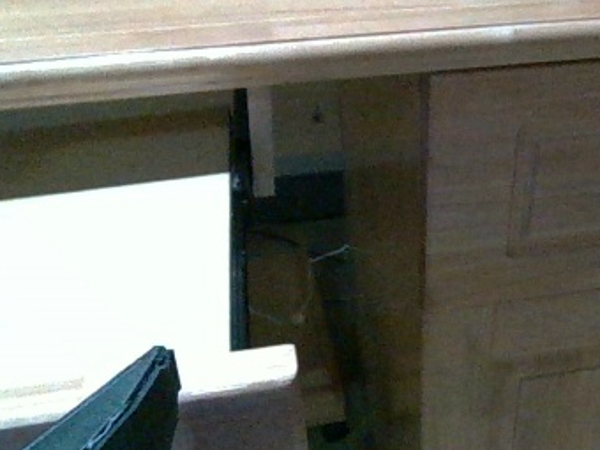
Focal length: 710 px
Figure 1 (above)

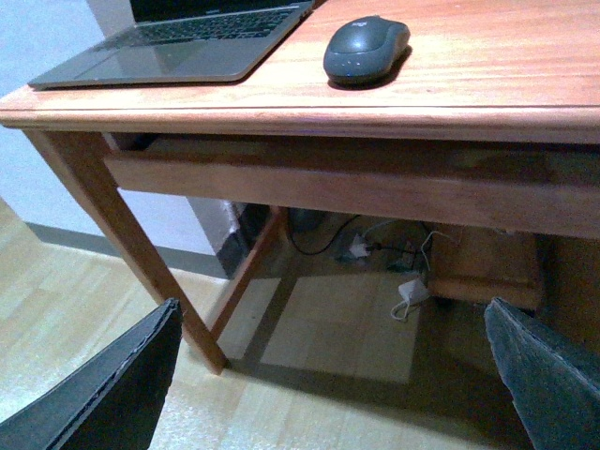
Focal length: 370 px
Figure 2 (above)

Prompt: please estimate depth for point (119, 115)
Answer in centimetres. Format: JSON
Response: {"answer_cm": 34.3}

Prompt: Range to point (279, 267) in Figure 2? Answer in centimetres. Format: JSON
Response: {"answer_cm": 115.4}

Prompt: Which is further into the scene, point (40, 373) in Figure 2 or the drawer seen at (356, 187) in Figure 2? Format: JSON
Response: {"answer": "point (40, 373) in Figure 2"}

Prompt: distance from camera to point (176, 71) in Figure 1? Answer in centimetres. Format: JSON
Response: {"answer_cm": 41.7}

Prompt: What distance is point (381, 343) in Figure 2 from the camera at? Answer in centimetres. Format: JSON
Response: {"answer_cm": 90.9}

